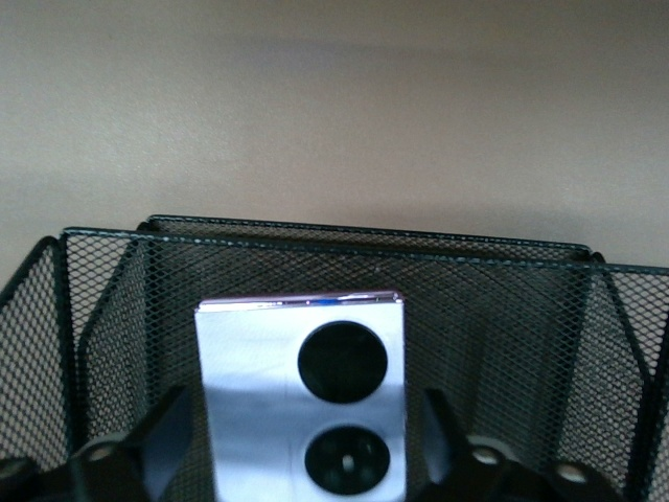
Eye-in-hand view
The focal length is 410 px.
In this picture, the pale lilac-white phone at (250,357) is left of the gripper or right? Left
